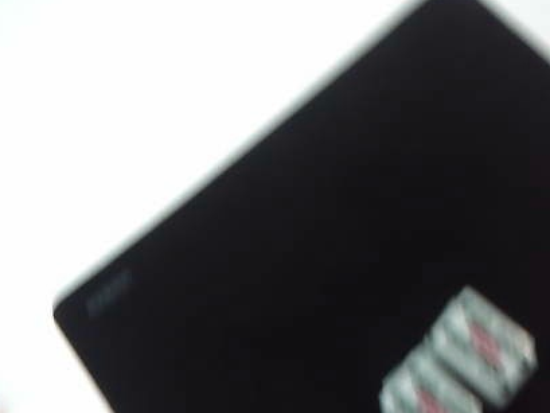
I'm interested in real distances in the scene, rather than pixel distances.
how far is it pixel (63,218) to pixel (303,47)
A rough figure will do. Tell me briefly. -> ~21 cm
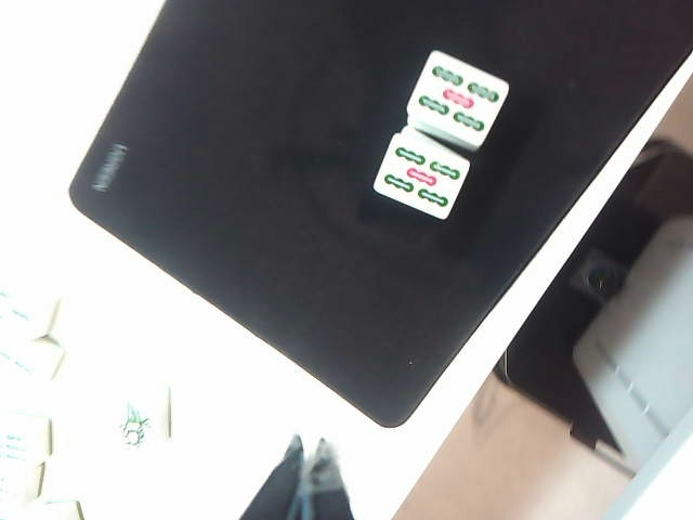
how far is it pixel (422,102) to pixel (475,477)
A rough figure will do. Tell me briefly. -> ~100 cm
